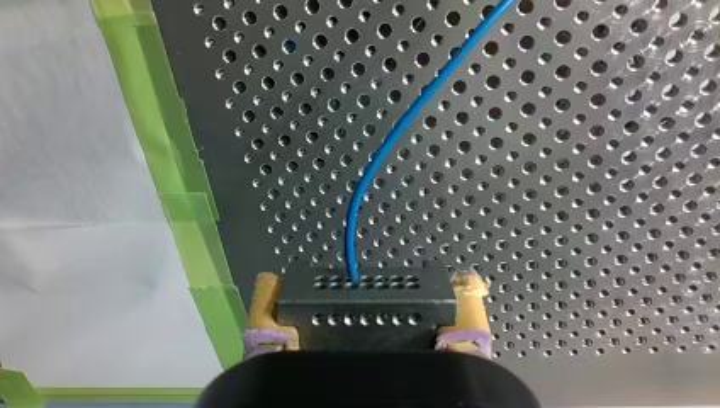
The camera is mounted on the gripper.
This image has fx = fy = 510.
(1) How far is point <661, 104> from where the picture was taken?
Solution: 0.305 metres
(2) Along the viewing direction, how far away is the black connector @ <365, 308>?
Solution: 0.113 metres
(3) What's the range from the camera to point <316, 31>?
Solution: 0.310 metres
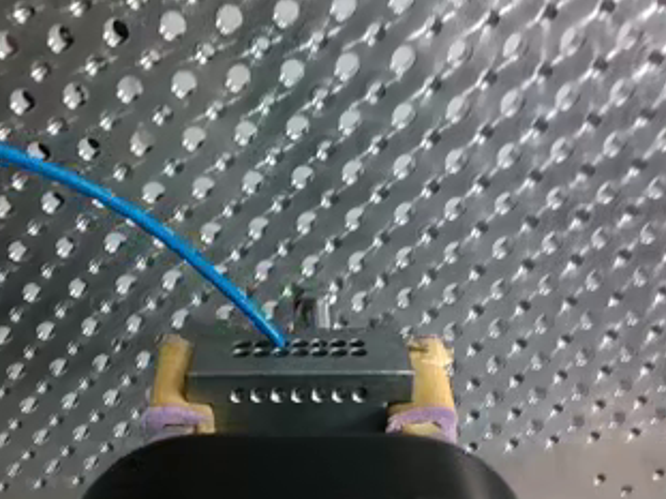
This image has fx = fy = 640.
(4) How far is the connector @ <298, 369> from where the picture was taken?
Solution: 0.114 metres
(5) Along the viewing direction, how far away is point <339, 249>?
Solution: 0.269 metres
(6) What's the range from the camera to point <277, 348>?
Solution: 0.120 metres
